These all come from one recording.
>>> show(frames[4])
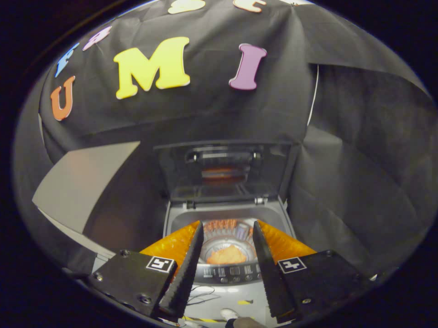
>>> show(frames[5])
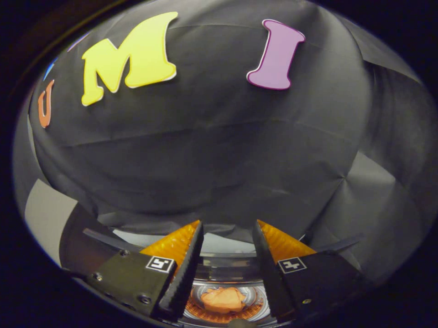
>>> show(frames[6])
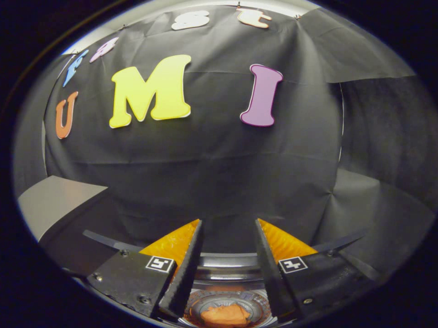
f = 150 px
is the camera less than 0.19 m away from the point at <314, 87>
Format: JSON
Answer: {"answer": false}
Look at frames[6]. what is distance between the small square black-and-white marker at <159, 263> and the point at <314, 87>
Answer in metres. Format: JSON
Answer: {"answer_m": 0.701}
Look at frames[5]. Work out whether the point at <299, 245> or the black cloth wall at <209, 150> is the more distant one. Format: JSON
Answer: {"answer": "black cloth wall at <209, 150>"}
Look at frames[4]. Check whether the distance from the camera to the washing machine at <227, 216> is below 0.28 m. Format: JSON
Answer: {"answer": false}
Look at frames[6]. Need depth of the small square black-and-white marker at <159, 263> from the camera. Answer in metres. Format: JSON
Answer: {"answer_m": 0.063}
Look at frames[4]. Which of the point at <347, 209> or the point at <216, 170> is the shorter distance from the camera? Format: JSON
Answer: {"answer": "point at <216, 170>"}
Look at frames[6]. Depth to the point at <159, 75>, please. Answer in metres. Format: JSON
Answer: {"answer_m": 0.434}
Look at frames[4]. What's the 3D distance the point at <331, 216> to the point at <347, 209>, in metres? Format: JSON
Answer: {"answer_m": 0.109}
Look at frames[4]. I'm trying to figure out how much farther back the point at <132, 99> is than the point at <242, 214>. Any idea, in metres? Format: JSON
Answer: {"answer_m": 0.097}
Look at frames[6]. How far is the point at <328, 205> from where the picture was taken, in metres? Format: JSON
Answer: {"answer_m": 0.460}
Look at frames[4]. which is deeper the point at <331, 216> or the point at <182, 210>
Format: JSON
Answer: {"answer": "point at <331, 216>"}
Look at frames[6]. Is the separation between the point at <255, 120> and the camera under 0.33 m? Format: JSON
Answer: {"answer": false}
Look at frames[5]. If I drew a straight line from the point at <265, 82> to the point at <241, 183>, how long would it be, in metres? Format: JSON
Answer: {"answer_m": 0.457}
